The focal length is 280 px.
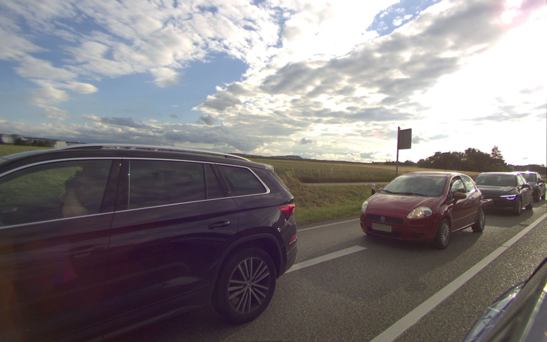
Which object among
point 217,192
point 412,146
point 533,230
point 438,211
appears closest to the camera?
point 217,192

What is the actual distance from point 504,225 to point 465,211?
2676 millimetres

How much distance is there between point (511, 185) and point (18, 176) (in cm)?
1336

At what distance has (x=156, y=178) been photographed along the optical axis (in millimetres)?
2410

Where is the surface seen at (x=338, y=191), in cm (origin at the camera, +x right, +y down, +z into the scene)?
(379, 123, 1553)

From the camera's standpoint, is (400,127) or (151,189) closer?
(151,189)

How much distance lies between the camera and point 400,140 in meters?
15.0

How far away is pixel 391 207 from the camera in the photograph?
560 cm

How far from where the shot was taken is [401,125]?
49.1 feet

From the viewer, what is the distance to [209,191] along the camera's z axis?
2694 mm

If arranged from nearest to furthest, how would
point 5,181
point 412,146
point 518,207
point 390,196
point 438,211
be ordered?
point 5,181 < point 438,211 < point 390,196 < point 518,207 < point 412,146

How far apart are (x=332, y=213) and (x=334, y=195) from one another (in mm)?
5252

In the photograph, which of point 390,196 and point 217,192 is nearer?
point 217,192

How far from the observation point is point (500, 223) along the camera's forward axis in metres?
7.89

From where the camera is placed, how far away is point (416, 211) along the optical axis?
214 inches

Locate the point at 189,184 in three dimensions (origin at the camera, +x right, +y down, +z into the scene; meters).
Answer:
(-0.86, 0.17, 3.00)

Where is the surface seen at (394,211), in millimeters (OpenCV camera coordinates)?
(2406, 809, 5475)

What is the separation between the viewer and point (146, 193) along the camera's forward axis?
2.16 m

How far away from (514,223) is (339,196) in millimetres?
7538

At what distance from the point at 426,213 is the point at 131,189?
5.13 metres

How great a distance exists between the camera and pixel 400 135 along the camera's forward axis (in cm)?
1502

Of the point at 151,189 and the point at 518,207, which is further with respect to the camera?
the point at 518,207

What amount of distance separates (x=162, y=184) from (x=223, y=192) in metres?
0.57
